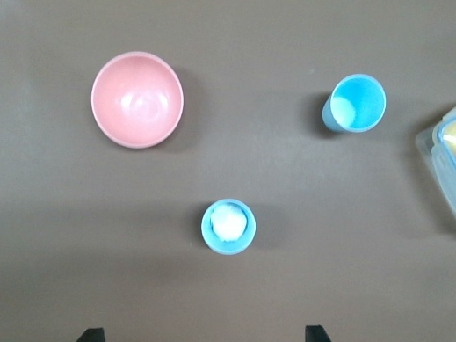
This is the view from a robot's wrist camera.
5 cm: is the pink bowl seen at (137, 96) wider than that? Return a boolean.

True

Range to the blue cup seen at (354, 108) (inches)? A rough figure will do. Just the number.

21

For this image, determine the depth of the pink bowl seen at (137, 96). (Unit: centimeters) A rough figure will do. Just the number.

52

